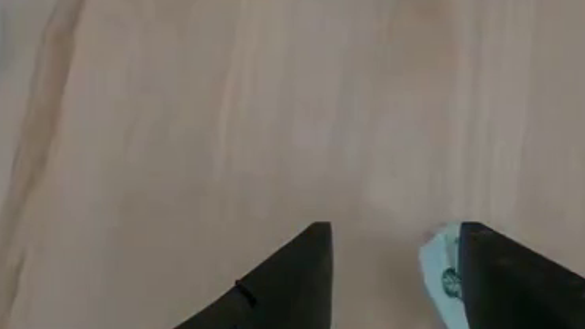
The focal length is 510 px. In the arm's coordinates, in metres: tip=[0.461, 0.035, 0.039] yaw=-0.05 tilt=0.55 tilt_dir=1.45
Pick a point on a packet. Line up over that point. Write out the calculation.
Packet: at (445, 282)
Spot straight below the gripper: (375, 244)
Error right in the picture ≈ 0.021 m
Error up in the picture ≈ -0.010 m
Picture right, in the arm's axes = (cos(yaw), sin(yaw)) = (cos(-0.05), sin(-0.05)) = (0.999, -0.050)
Picture up, in the arm's axes = (-sin(yaw), cos(yaw)) = (0.050, 0.999)
Move = error right × picture right + error up × picture up = 0.021 × (0.999, -0.050) + (-0.010) × (0.050, 0.999) = (0.020, -0.011) m
Goal = tip + move = (0.461, 0.035) + (0.020, -0.011) = (0.481, 0.024) m
Length of the move = √(0.020² + (-0.011)²) = 0.023 m
Lined up before the move (within 0.02 m)? 0.023 ≥ 0.02, so no
